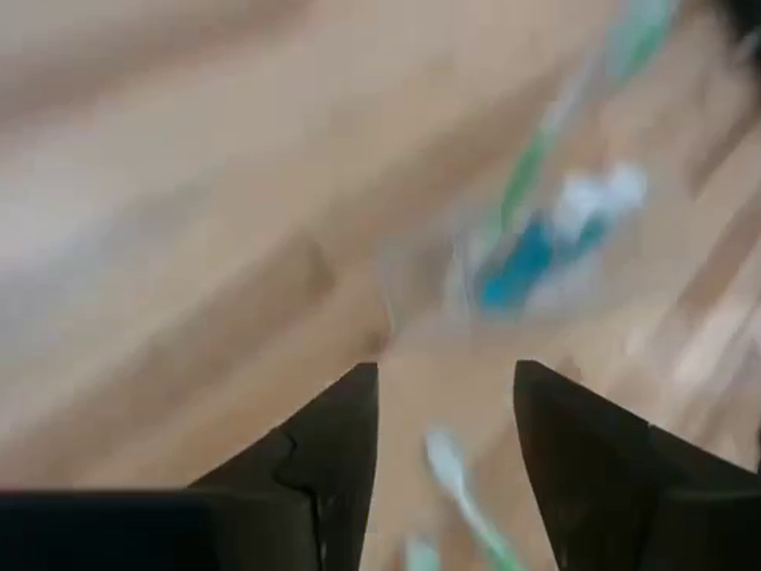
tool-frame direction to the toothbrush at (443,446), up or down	down
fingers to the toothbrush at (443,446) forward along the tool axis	5.9 in
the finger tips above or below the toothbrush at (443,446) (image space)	above
